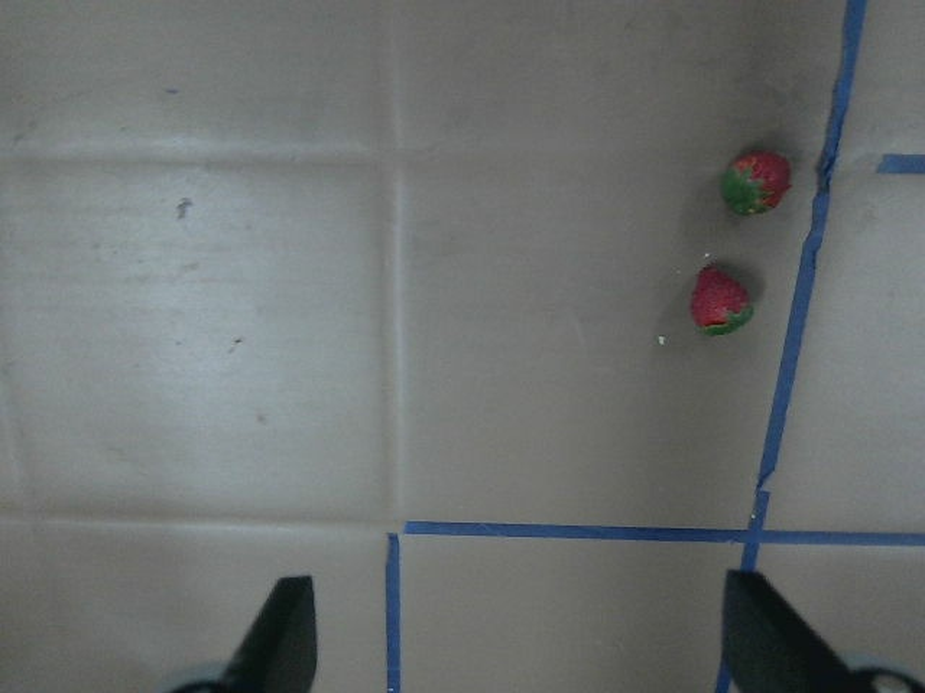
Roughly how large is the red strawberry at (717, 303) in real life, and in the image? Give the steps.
Real span ≈ 3.2 cm
Endpoints: (697, 283), (739, 325)
Span in pixels = √((739 - 697)² + (325 - 283)²) = 59 px
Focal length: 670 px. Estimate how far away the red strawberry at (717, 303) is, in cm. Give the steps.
Depth = focal length · real span / span in pixels = 670 · 3.2 / 59 = 36.3 cm
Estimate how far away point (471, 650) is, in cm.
48.0
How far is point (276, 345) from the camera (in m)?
0.404
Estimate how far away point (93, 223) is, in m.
0.381
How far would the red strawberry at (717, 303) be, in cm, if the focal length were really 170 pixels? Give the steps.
Depth = focal length · real span / span in pixels = 170 · 3.2 / 59 = 9.2 cm
